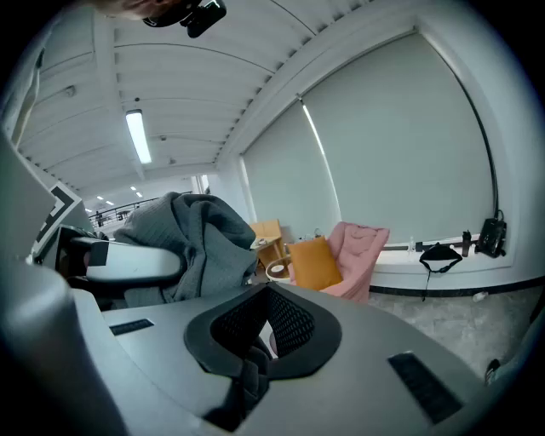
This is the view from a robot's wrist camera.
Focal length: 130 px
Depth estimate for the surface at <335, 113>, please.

1.13 m.

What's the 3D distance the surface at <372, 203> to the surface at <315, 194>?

0.70 m.

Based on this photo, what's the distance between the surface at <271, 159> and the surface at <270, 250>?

1.49 m.

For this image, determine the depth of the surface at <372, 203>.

1.14 m.

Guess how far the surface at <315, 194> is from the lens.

1.62 m.

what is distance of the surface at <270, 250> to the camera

2.01 m.

